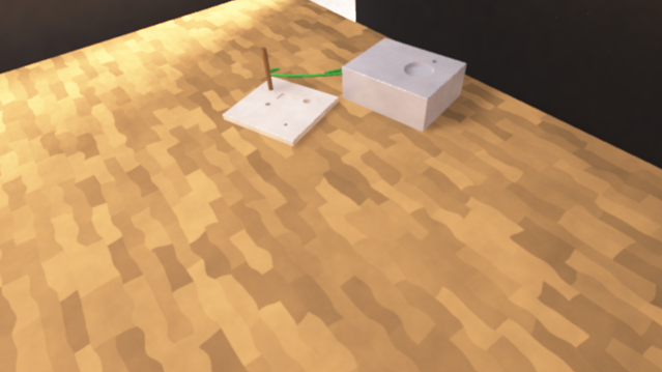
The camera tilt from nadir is 43 degrees.
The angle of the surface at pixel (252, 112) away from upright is 90 degrees.
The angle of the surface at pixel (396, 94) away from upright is 0 degrees.
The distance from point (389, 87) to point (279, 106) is 16.0 centimetres.
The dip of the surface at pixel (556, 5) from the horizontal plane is 90 degrees.
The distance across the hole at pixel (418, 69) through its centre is 4.1 centimetres.
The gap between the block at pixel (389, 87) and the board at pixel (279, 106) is 1.2 centimetres.
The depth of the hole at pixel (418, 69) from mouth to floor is 0.7 centimetres.
